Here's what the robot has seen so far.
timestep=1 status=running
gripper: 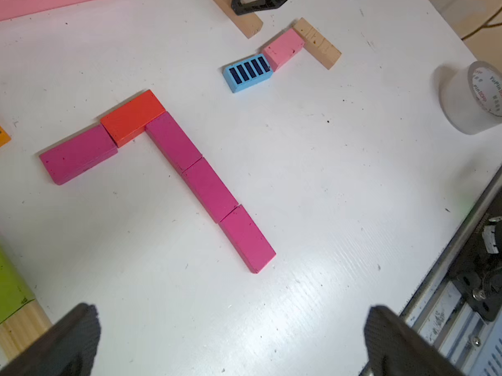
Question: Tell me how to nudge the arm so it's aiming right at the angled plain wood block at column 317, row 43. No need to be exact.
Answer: 114mm to the right / 52mm up.

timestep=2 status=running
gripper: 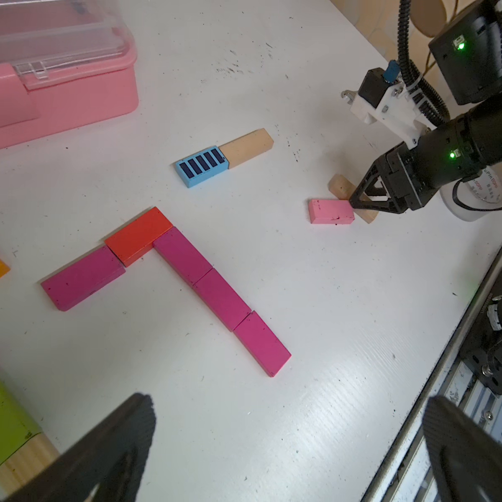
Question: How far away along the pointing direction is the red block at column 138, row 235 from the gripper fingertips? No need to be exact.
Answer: ~198mm.

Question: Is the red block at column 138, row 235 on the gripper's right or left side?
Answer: Left.

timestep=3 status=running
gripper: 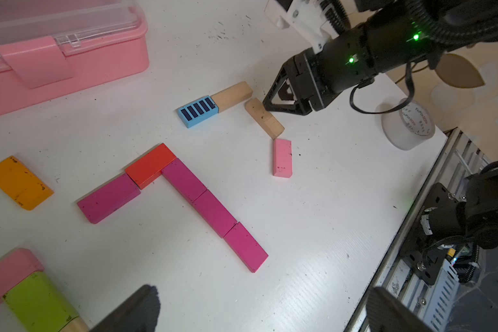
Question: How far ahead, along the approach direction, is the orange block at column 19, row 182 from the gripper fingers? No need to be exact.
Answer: ~148mm.

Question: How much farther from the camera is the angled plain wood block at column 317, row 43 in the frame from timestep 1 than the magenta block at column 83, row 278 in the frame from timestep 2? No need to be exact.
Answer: 119mm.

